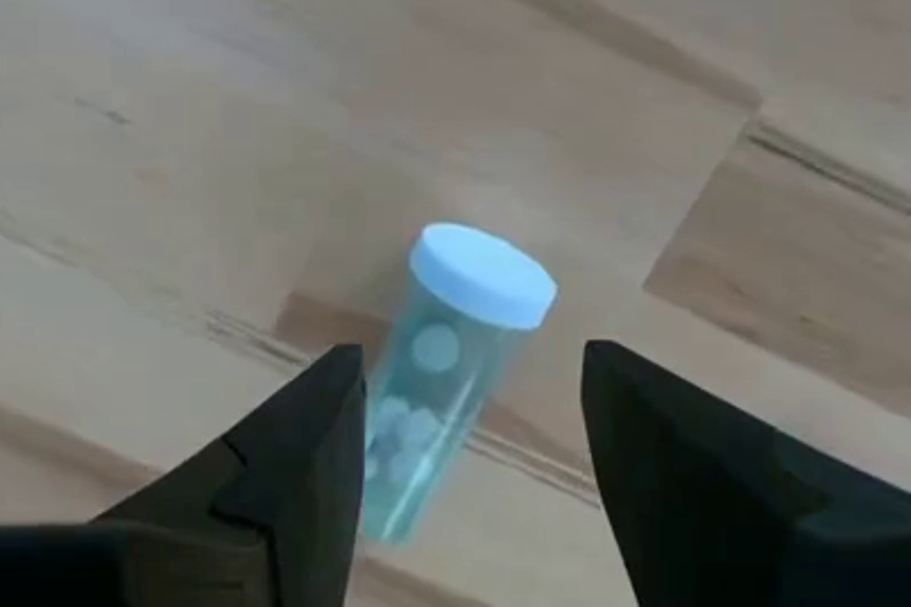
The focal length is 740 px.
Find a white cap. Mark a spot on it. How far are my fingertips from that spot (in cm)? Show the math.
Where the fingertips would meet: at (486, 369), depth ≈ 10.9 cm
White cap: at (479, 275), depth ≈ 14.1 cm
Forward = object depth − fingertip depth = 14.1 − 10.9 = 3.2 cm
Right of the fingertips ≈ 0.2 cm
Down from the fingertips ≈ -1.3 cm
Straight-line distance = √(forward² + right² + down²) = √(3.2² + 0.2² + (-1.3)²) = 3.5 cm
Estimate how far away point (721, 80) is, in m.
0.137
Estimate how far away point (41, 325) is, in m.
0.156
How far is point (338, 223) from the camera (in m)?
0.148
